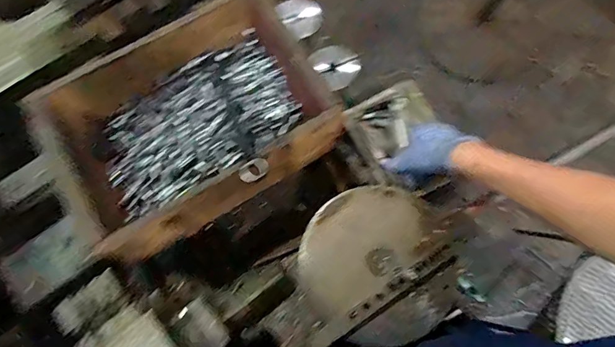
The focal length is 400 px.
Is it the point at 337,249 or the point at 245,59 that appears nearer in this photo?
the point at 337,249

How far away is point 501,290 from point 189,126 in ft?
1.942

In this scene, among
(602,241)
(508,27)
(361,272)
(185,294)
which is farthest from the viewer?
(508,27)

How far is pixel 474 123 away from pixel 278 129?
1.211 metres

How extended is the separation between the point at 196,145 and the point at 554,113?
4.431ft

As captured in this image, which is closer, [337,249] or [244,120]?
[337,249]

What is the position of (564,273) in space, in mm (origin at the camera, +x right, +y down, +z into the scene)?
(430, 167, 679)

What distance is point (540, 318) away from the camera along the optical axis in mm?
684

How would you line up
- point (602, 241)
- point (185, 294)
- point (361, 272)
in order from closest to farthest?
point (602, 241)
point (361, 272)
point (185, 294)

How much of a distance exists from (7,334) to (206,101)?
1.419 ft

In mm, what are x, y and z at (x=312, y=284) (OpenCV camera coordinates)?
(5, 134, 484)

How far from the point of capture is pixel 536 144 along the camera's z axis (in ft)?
4.964

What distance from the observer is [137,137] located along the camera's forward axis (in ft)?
2.027

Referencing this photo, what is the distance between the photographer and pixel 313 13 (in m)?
0.611

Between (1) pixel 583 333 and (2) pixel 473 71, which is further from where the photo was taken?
(2) pixel 473 71

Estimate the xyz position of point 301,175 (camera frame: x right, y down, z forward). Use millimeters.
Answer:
(-11, 4, 647)

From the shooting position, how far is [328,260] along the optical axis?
490 millimetres

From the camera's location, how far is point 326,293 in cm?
48.1

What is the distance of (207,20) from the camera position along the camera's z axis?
23.85 inches

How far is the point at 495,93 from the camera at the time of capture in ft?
4.865

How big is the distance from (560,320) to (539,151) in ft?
3.308

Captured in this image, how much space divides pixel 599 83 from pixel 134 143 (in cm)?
162.3

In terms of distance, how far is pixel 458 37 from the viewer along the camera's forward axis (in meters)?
1.476
